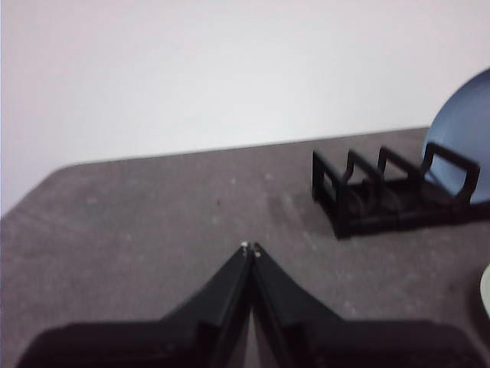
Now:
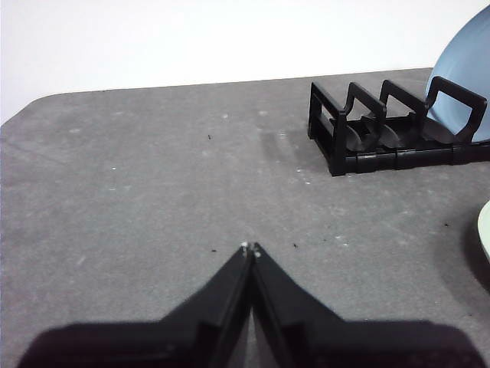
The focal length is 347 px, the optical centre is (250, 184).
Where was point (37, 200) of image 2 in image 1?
[56, 272]
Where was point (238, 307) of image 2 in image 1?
on the gripper
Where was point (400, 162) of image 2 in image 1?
[402, 224]
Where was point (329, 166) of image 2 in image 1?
[334, 229]
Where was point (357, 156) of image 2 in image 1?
[361, 219]
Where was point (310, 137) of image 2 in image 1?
[315, 201]
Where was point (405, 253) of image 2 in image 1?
hidden
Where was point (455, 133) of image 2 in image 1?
[453, 194]
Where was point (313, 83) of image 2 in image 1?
[314, 152]
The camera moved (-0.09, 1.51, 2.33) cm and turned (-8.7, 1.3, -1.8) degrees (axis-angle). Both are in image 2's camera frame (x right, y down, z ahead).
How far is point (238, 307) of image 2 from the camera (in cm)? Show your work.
In image 1: it moves with the camera, so can't triangulate
Estimated depth ≈ 9.7 cm
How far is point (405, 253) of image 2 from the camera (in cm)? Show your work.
In image 1: hidden, so can't triangulate
Estimated depth ≈ 29.6 cm
